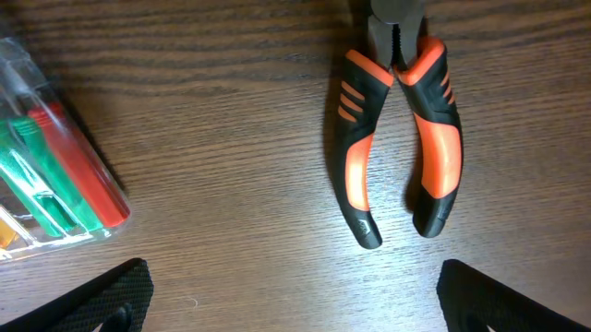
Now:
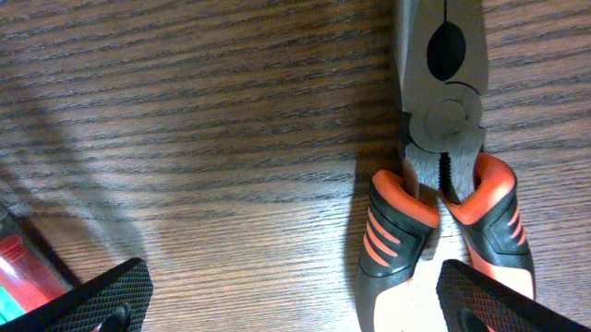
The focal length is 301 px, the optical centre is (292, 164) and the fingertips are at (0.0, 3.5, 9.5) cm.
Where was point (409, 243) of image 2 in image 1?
[371, 101]
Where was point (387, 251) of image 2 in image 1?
[355, 108]
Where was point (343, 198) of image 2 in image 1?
[323, 78]
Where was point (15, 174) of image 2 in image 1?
[57, 48]
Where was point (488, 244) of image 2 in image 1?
[427, 104]
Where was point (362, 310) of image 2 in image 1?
[336, 169]
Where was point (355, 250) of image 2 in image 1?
[330, 128]
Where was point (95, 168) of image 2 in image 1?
[126, 44]
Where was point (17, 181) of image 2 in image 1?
[58, 55]
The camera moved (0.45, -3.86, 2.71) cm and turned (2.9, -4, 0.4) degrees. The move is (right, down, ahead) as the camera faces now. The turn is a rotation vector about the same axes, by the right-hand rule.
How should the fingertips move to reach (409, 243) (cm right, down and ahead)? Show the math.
Same point in image 1: (371, 101)
Lens distortion: small
Corrected for the turn = (371, 101) rotated by (-2.9, 4, -0.4) degrees = (393, 115)
Shift in y = 115 - 243 = -128 px
Pixels from centre = 115 - 164 = -49 px
Depth = (focal length * move down - pixels from centre * move ahead) / shift = (301 * (-3.86) - (-49) * 2.71) / (-128) = (-1161.86 - (-132.79)) / (-128) = -1029.07 / (-128) = 8.0 cm
Right of the camera = (x - centre x) * depth / focal length = (409 - 292) * 8.0 / 301 = 3.1 cm
Down from the camera = (y - centre y) * depth / focal length = (243 - 164) * 8.0 / 301 = 2.1 cm
Offset = (right, down, depth) - fingertips = (3.1, 2.1, 8.0) - (0.0, 3.5, 9.5) = (3.1, -1.4, -1.5) cm
Between the fingers? no
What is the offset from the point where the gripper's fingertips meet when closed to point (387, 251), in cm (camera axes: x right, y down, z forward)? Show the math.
Same point in image 1: (355, 108)
Lens distortion: small
Corrected for the turn = (355, 108) rotated by (-2.9, 4, -0.4) degrees = (376, 122)
Shift in y = 122 - 251 = -129 px
Pixels from centre = 122 - 164 = -42 px
Depth = (focal length * move down - pixels from centre * move ahead) / shift = (301 * (-3.86) - (-42) * 2.71) / (-129) = (-1161.86 - (-113.82)) / (-129) = -1048.04 / (-129) = 8.1 cm
Right of the camera = (x - centre x) * depth / focal length = (387 - 292) * 8.1 / 301 = 2.6 cm
Down from the camera = (y - centre y) * depth / focal length = (251 - 164) * 8.1 / 301 = 2.3 cm
Offset = (right, down, depth) - fingertips = (2.6, 2.3, 8.1) - (0.0, 3.5, 9.5) = (2.6, -1.2, -1.4) cm
Between the fingers? maybe
